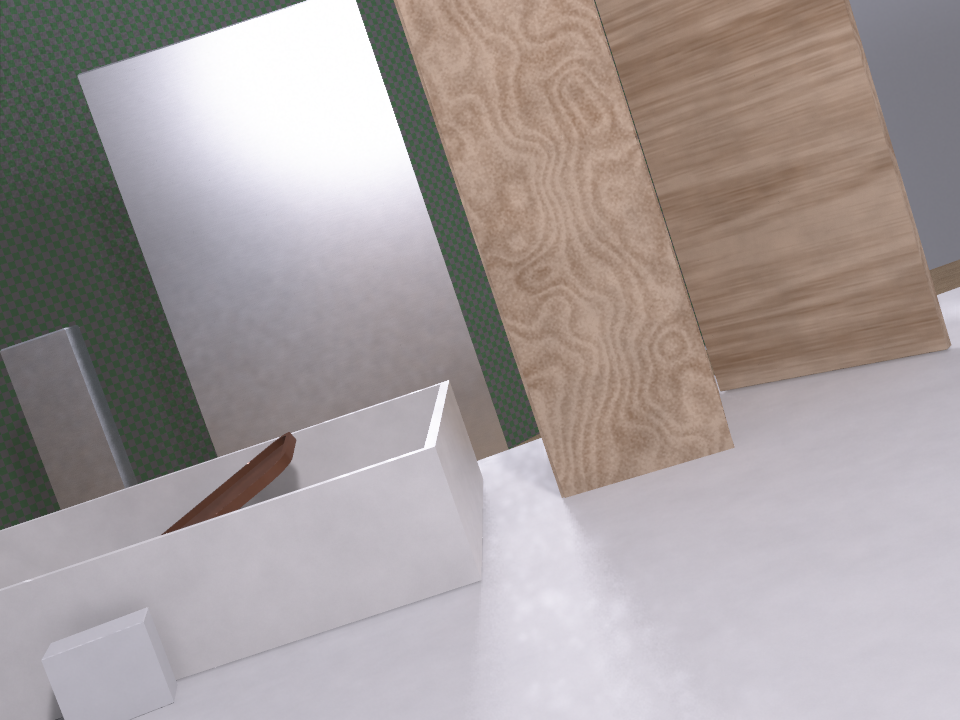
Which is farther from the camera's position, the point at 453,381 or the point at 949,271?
the point at 949,271

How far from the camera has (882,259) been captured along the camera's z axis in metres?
1.363

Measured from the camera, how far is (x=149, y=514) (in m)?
1.492

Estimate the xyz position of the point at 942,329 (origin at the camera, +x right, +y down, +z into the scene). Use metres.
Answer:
(0.476, -0.031, 1.350)

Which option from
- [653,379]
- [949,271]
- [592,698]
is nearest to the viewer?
[592,698]

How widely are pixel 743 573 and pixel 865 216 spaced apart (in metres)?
0.585

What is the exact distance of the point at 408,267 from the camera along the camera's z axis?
10.644 feet

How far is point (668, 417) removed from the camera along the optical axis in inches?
49.56

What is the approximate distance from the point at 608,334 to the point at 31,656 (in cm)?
59.0

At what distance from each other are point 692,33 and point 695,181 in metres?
0.161

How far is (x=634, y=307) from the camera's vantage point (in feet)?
4.088

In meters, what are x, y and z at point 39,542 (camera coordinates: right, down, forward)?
(-0.503, 0.208, 1.497)

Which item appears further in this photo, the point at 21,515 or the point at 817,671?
the point at 21,515

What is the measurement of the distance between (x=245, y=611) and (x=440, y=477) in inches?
7.90

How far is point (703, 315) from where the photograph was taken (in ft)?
4.950

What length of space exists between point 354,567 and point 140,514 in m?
0.485

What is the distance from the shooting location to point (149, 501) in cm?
149.0

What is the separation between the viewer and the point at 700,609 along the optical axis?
865 millimetres

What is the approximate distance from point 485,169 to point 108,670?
0.560 m

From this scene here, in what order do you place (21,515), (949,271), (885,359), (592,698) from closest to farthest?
(592,698) < (885,359) < (21,515) < (949,271)

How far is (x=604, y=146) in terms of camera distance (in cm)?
122.5

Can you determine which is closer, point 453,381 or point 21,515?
point 453,381

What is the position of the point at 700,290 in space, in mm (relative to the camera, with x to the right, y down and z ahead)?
(252, -80, 1502)
